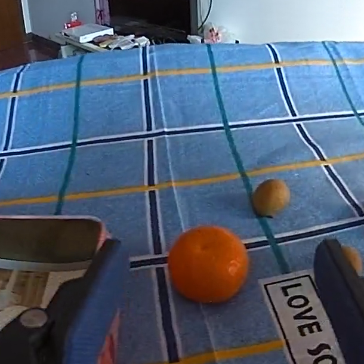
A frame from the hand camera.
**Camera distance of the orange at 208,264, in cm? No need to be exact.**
19

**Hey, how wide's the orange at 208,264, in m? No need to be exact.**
0.05

